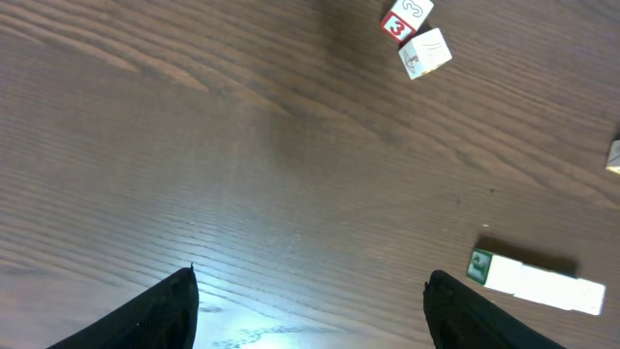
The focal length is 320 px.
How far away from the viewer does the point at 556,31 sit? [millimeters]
329 mm

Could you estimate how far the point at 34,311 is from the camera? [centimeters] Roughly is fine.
26 cm

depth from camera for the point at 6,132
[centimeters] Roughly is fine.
26 cm

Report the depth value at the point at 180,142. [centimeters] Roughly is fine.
28 cm

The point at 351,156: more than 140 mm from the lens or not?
yes

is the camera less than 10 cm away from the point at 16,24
no

